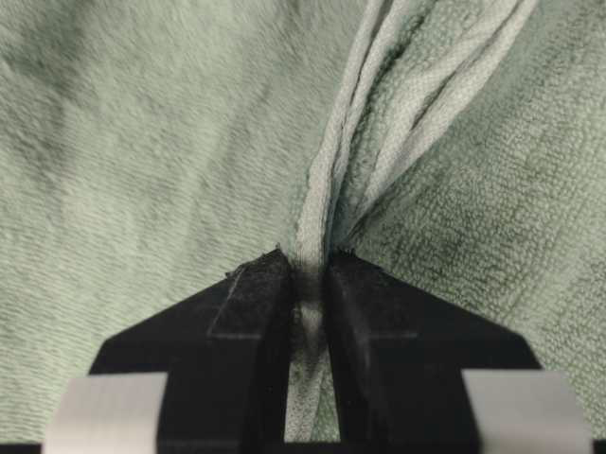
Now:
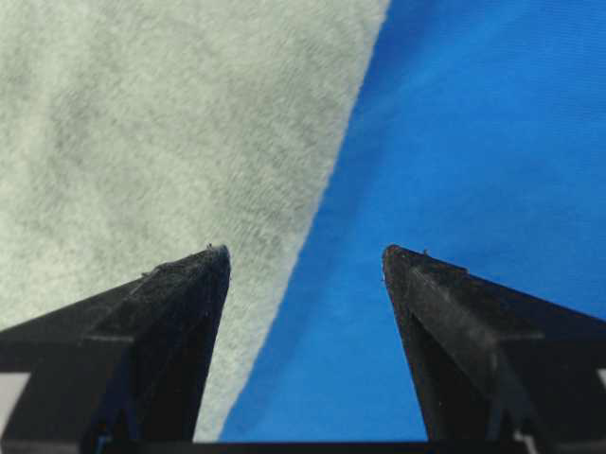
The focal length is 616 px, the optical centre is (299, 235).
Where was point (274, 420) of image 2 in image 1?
out of view
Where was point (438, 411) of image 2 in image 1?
on the gripper
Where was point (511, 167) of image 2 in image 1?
out of view
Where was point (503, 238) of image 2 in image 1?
out of view
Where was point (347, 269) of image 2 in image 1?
out of view
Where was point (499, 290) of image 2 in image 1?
on the gripper
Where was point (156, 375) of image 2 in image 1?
on the gripper
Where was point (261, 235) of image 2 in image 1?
out of view
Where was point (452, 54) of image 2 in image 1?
out of view
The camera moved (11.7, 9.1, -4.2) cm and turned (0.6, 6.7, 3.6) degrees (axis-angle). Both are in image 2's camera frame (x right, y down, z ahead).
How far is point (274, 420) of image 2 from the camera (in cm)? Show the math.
In image 1: out of view, so can't triangulate
Depth ≈ 28.3 cm
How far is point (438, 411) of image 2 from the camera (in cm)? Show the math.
In image 1: it moves with the camera, so can't triangulate
Depth ≈ 11.8 cm
